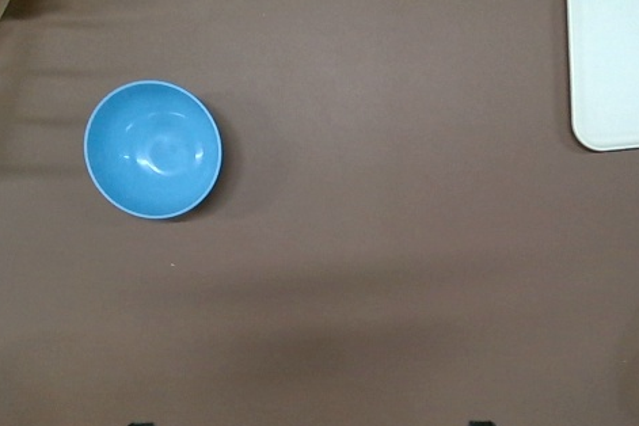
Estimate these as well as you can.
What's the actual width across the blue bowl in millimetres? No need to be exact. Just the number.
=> 134
